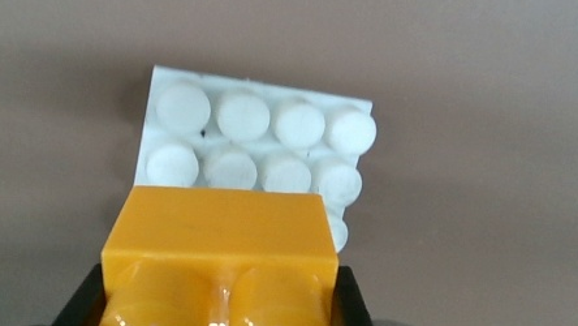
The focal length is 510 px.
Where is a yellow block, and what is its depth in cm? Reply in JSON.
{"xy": [228, 267], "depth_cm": 13.0}
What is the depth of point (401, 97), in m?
0.306
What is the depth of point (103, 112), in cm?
26.2
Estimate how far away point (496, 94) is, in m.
0.323
